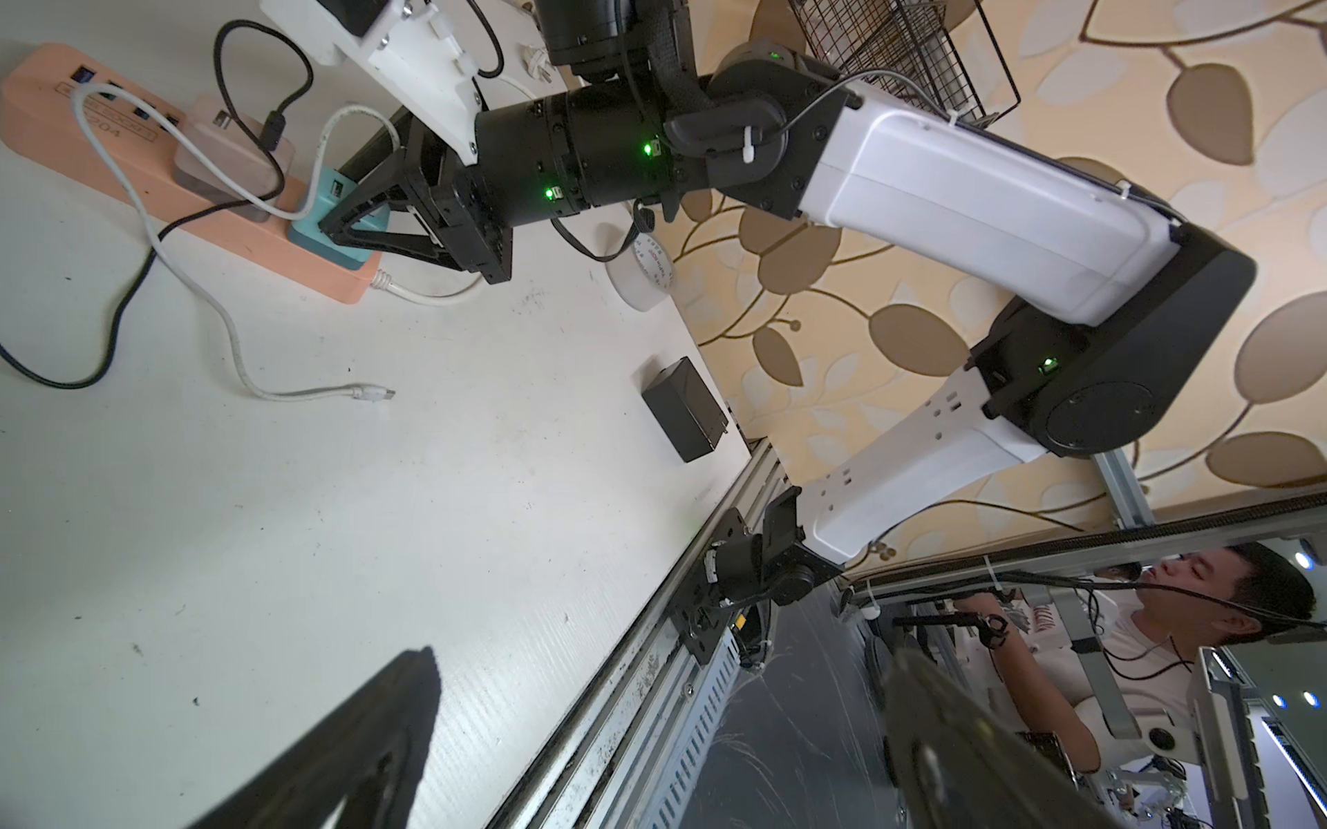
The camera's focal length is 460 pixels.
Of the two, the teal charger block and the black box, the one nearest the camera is the teal charger block.
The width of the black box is 7.5 cm.
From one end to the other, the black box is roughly 10.6 cm.
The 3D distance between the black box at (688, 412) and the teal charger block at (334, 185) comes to 37.1 cm.
